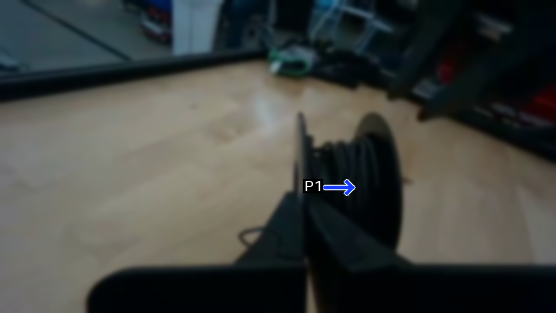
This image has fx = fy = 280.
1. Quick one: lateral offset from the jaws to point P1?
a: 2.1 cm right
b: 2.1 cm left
a: 2.1 cm right
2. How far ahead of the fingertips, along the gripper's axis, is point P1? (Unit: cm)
1.2 cm
